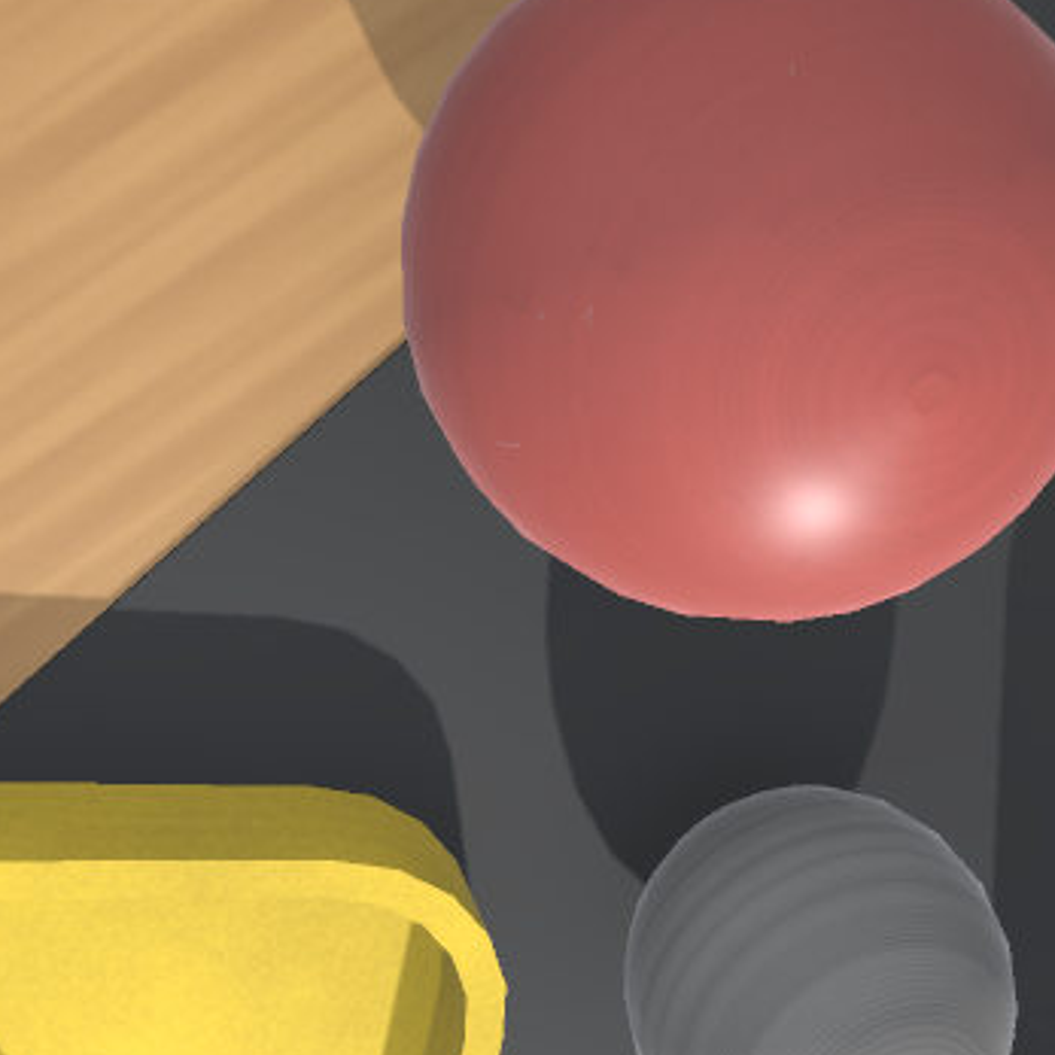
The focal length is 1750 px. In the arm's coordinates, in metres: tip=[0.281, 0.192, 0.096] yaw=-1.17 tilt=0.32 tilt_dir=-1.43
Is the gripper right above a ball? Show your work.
Ball: at (761, 262)
Spot straight below the gripper: (339, 521)
Gap right in the image ≈ 0.019 m
Gap up in the image ≈ 0.041 m
Image right, in the arm's axes = (cos(yaw), sin(yaw)) = (cos(-1.17), sin(-1.17)) = (0.390, -0.921)
Image up, in the arm's axes = (-sin(yaw), cos(yaw)) = (0.921, 0.390)
Move = gap right × image right + gap up × image up = 0.019 × (0.390, -0.921) + 0.041 × (0.921, 0.390) = (0.045, -0.002) m
Target = tip + move = (0.281, 0.192) + (0.045, -0.002) = (0.326, 0.190) m
Length of the move = √(0.045² + (-0.002)²) = 0.045 m
Lined up (within 0.02 m)? 0.045 ≥ 0.02, so no
